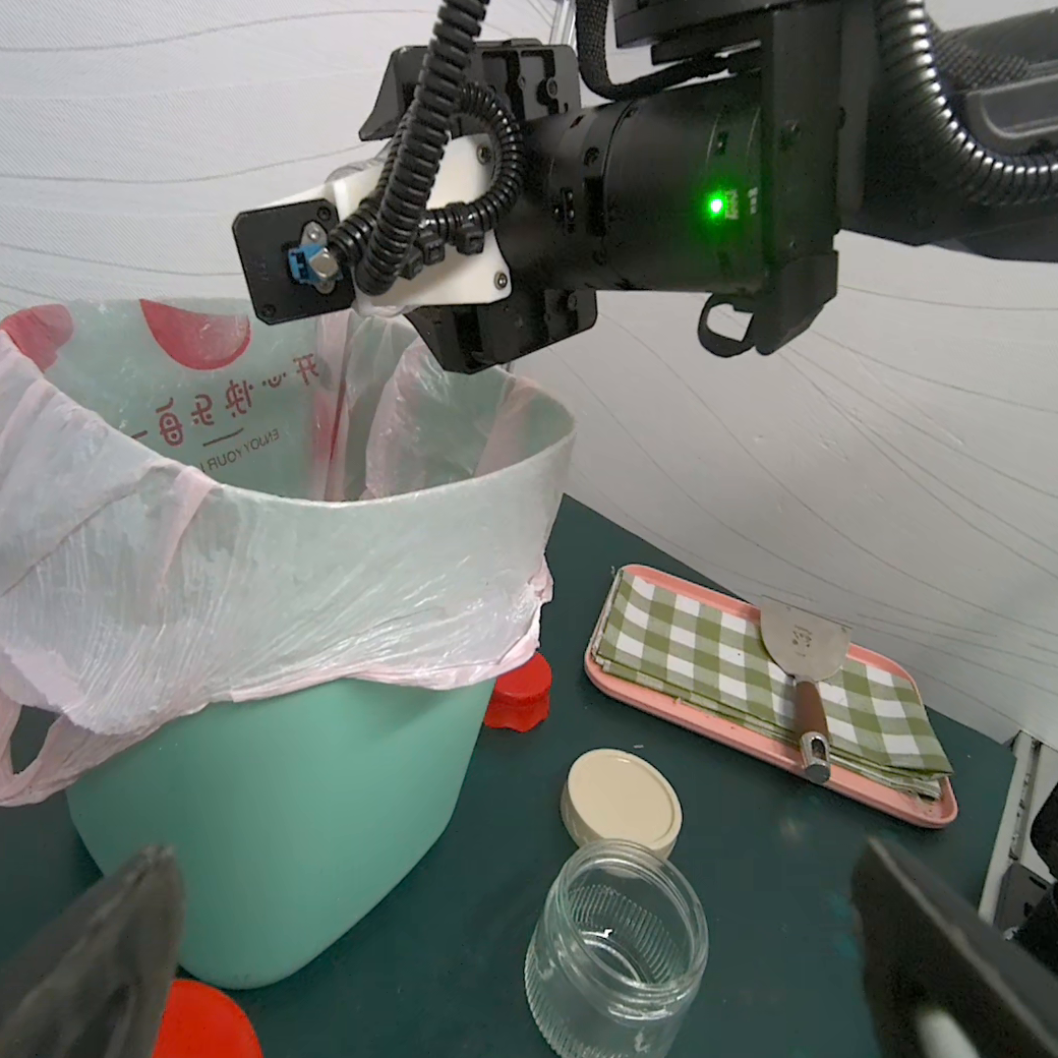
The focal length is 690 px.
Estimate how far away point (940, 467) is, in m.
0.669
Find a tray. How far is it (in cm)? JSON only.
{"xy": [908, 807], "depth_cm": 52.3}
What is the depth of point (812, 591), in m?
0.775
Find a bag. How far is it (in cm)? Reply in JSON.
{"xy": [211, 506], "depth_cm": 20.2}
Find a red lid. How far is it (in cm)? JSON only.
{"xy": [509, 709], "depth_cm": 50.1}
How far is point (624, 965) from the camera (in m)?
0.363
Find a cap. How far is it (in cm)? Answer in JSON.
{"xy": [618, 798], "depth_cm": 45.6}
